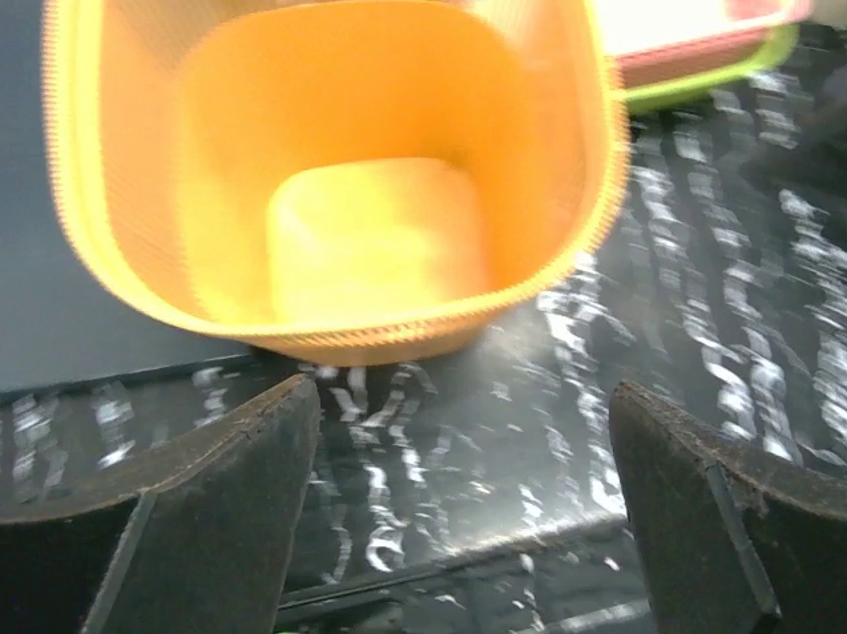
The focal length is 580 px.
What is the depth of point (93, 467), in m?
0.487
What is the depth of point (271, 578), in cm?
11.8
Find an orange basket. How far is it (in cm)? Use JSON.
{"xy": [338, 164], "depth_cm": 54.6}
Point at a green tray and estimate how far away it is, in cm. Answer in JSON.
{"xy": [662, 95], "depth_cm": 53.3}
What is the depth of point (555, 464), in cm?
52.2
